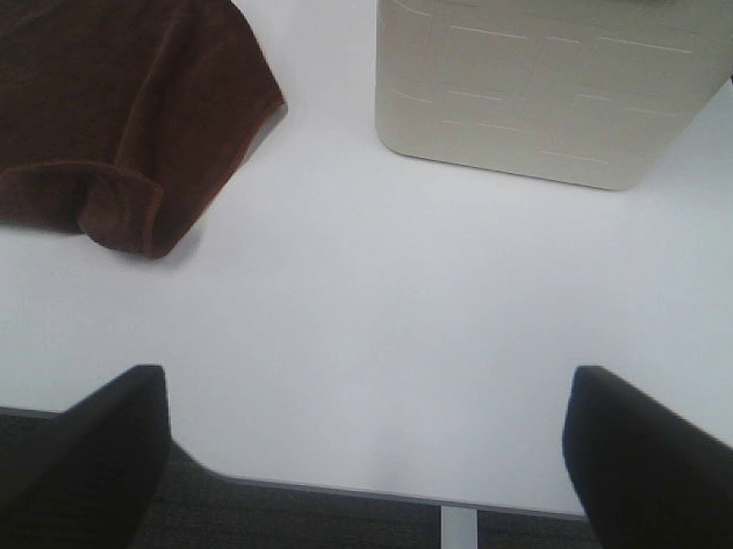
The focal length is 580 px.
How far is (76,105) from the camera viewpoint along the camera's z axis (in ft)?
1.491

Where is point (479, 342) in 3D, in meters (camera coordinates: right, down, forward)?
(0.071, 0.043, 0.370)

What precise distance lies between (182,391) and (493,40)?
0.267m

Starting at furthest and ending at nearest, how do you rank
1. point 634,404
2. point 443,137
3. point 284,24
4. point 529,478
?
point 284,24 → point 443,137 → point 529,478 → point 634,404

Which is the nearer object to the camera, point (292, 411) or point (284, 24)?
point (292, 411)

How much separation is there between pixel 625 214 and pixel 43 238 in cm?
41.7

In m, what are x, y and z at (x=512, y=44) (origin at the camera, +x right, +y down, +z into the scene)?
(0.082, -0.130, 0.326)

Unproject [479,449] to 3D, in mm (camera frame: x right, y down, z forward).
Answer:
(63, 98, 331)

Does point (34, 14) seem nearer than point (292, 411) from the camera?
No

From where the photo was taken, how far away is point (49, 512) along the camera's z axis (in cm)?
7.9

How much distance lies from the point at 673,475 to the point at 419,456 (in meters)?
0.251

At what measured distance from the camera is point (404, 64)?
356mm

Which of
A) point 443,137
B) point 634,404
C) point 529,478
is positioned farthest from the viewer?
point 443,137

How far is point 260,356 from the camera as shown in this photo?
1.160 feet

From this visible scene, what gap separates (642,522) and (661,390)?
0.302 m

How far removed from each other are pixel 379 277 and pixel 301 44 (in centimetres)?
27.2

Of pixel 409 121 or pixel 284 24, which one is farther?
pixel 284 24

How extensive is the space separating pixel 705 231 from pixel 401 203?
0.230 meters

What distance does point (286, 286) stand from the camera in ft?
1.262

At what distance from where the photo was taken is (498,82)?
0.356 m

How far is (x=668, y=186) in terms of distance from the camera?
0.466m

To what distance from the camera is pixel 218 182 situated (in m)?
0.426

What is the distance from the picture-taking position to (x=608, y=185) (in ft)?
1.447
